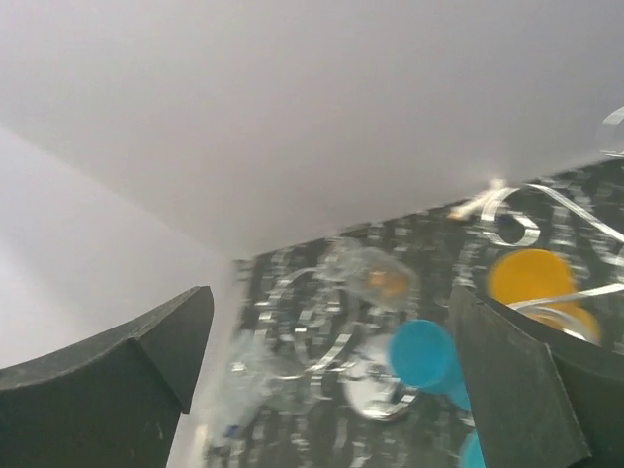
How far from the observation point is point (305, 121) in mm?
705

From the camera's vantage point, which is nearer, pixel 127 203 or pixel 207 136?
pixel 207 136

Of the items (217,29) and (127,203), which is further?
(127,203)

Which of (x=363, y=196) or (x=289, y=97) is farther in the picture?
(x=363, y=196)

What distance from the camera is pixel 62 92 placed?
0.758 m

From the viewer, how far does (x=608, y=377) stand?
0.063 meters

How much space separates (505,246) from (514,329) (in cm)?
64.3

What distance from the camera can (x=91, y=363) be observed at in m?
0.080

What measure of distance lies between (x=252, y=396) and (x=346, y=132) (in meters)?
0.530

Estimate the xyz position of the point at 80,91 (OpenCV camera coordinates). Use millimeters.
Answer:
(-391, -241, 746)

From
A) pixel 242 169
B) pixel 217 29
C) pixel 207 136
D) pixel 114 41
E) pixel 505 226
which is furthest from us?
pixel 242 169

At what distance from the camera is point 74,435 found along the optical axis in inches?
2.93

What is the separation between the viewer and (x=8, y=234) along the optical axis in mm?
806

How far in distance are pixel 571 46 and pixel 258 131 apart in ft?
1.561

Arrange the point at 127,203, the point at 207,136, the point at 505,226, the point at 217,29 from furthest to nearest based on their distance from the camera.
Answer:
the point at 127,203 > the point at 207,136 > the point at 505,226 > the point at 217,29

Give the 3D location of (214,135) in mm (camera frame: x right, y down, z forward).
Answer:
(-173, -175, 774)

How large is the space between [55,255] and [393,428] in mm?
706

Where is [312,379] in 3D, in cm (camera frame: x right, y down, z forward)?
(0.3, 27.6, 81.1)

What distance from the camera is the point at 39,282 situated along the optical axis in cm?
82.5

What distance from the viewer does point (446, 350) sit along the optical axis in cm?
50.8

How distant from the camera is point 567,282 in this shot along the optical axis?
0.441m

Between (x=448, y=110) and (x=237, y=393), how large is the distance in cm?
66.3

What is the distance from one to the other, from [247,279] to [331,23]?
2.438 ft
